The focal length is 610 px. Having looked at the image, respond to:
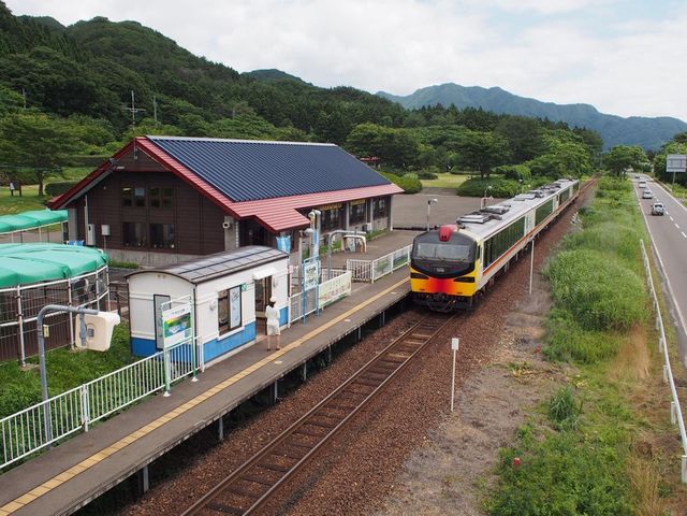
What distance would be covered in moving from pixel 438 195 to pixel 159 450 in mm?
59871

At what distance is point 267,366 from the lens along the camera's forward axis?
525 inches

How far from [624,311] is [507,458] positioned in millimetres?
9149

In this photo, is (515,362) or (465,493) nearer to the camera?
(465,493)

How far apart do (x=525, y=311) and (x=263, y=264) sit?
10160 mm

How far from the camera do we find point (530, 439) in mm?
10953

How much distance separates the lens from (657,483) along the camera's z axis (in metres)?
9.38

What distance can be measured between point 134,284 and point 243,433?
13.5ft

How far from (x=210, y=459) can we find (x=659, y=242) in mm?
34372

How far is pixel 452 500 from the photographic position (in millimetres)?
9281

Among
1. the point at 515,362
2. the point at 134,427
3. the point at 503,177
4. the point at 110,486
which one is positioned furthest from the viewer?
the point at 503,177

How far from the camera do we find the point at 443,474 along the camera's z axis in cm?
1004

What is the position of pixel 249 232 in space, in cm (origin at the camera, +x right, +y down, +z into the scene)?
(-371, -100, 2409)

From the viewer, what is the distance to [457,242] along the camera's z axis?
64.0 feet

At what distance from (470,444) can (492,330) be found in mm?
7825

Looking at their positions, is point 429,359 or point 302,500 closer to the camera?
point 302,500

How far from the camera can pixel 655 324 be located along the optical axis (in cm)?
1895

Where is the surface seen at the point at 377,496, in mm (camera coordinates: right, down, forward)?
(515, 3623, 9297)

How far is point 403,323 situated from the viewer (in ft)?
63.9

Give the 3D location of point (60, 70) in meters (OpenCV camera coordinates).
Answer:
(-33.41, -22.13, 72.06)

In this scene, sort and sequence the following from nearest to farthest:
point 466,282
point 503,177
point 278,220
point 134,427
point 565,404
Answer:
point 134,427 → point 565,404 → point 466,282 → point 278,220 → point 503,177

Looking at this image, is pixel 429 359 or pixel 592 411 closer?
pixel 592 411

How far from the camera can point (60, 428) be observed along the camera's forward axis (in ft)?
33.1
